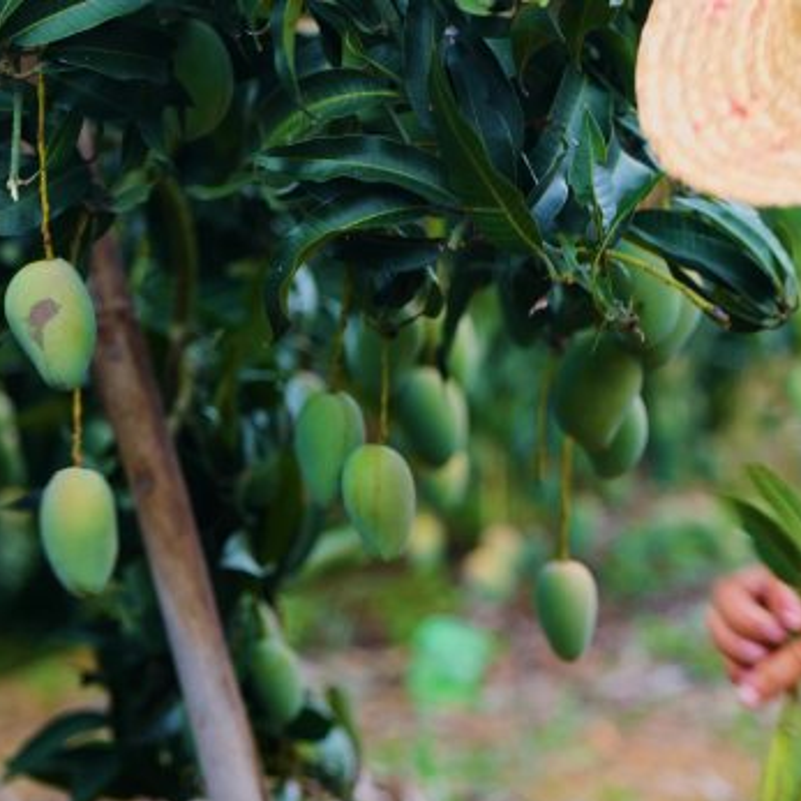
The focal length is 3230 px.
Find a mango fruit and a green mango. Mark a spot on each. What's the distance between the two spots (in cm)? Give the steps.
Mango fruit: at (79, 529), depth ≈ 249.1 cm
Green mango: at (54, 322), depth ≈ 235.0 cm
Difference across the image ≈ 15.5 cm
Depth difference = 249.1 − 235.0 = 14.1 cm
Straight-line distance = √(difference across the image² + depth difference²) = √(15.5² + 14.1²) = 21.0 cm
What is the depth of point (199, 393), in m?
2.89
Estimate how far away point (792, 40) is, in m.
2.09
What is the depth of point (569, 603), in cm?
270.2
